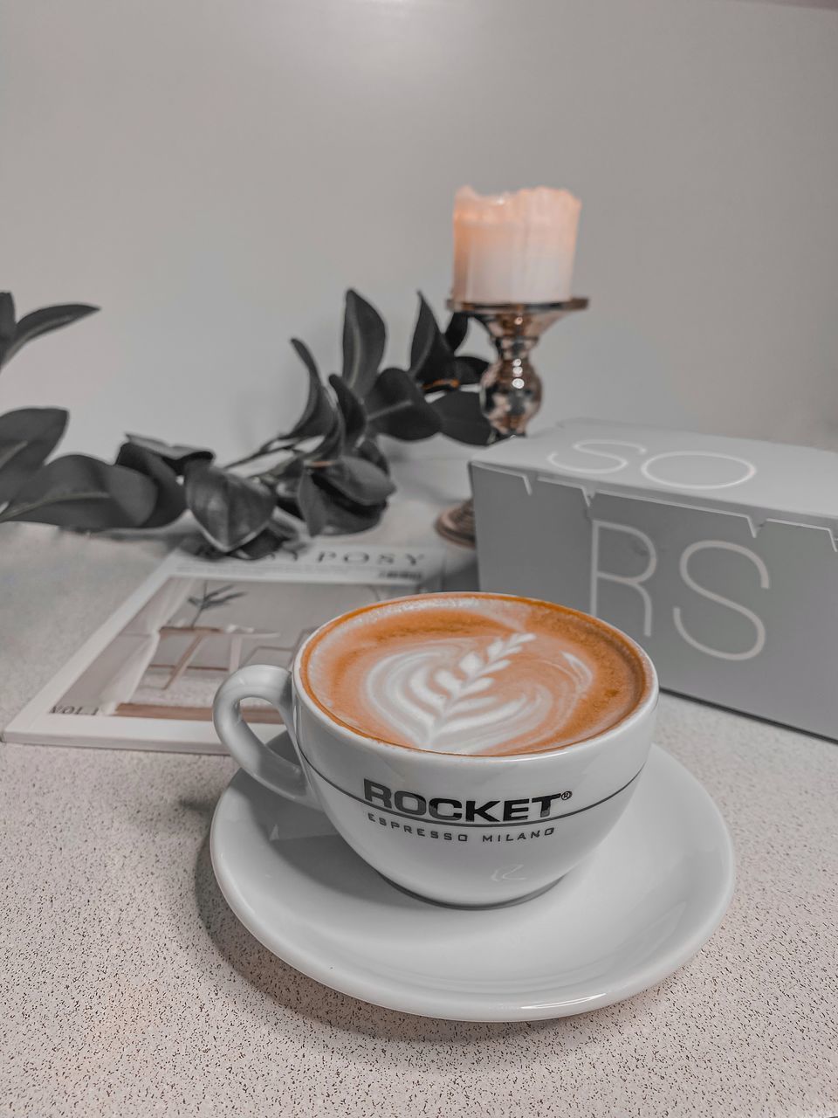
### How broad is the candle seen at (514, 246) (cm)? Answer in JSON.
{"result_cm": 6.7}

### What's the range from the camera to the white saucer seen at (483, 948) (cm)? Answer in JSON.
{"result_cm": 35.6}

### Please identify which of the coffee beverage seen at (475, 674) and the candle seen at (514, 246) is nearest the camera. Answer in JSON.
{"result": "coffee beverage"}

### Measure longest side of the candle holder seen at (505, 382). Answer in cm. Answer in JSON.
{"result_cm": 14.1}

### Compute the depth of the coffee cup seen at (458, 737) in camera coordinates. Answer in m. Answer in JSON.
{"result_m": 0.363}

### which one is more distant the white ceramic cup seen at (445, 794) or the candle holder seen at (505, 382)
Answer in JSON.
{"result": "candle holder"}

